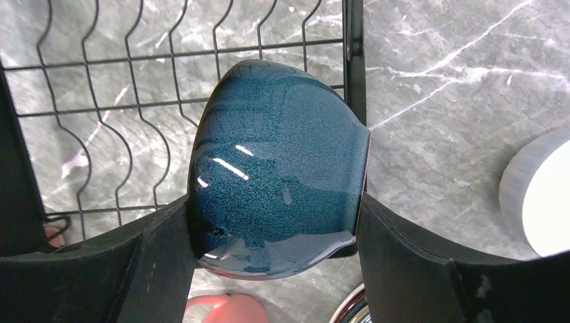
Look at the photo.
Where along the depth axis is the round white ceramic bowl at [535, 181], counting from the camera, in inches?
8.6 in
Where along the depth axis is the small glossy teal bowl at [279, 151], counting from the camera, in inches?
4.6 in
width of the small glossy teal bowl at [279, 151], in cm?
7.3 cm
